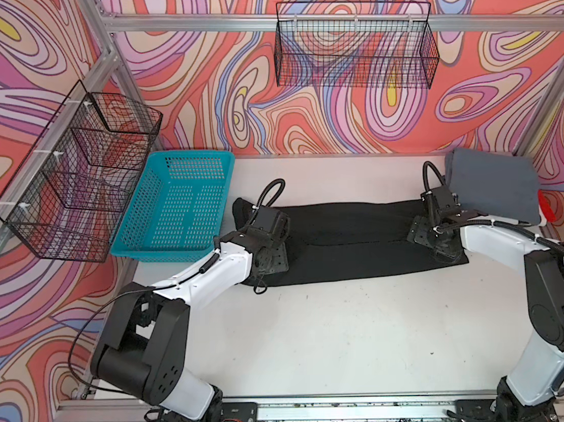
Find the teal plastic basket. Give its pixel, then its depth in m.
(173, 205), 1.112 m
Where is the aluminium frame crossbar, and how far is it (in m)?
(110, 22), 0.911 m
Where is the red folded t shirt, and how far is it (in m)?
(549, 212), 1.068 m
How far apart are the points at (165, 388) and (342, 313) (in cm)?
50.7
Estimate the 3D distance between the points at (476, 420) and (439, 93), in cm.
84.8
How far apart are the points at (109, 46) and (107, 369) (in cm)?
82.7
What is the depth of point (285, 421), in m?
0.759
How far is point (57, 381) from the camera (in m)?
0.769
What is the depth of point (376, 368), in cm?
82.0
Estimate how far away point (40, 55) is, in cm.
74.2
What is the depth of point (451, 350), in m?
0.849
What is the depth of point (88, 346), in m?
0.870
